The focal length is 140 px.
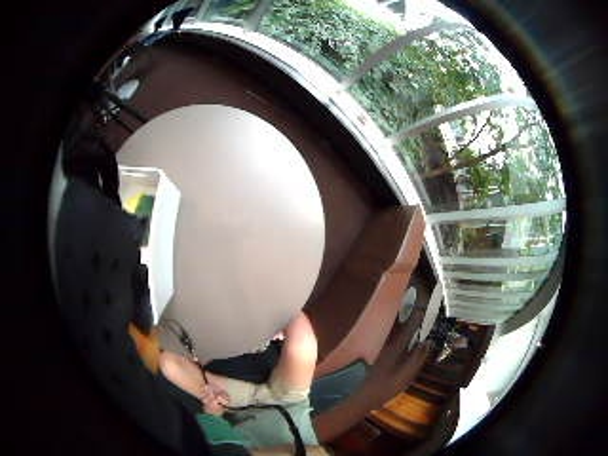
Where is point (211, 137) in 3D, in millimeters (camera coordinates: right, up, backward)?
(-326, 277, -381)

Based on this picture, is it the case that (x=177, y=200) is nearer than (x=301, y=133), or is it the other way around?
(x=177, y=200)

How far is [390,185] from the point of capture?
1.16 metres

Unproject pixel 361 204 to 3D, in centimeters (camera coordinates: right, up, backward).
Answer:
(52.4, 15.3, -135.5)

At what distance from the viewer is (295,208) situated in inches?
20.03

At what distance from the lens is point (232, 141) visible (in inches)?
16.36

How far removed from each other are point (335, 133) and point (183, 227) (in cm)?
123.7

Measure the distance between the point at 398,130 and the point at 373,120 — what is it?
0.26 meters

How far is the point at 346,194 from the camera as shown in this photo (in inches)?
50.32

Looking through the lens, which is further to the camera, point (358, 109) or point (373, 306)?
point (358, 109)

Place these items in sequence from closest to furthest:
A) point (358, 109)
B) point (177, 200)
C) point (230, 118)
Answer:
point (177, 200) < point (230, 118) < point (358, 109)

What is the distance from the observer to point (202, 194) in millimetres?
368

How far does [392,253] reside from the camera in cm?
86.9

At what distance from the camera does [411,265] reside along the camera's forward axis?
2.971 feet

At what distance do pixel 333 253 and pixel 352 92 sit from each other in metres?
1.45

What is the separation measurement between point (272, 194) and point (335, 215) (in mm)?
802

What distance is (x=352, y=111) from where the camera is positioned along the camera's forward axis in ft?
3.31

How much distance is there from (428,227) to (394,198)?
3.149ft

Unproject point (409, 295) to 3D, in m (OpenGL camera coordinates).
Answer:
(1.602, -1.205, -1.802)

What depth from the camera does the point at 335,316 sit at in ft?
2.67

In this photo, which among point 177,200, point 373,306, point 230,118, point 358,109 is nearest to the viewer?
point 177,200

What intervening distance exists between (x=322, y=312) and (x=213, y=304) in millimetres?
794

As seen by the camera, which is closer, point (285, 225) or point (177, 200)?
point (177, 200)
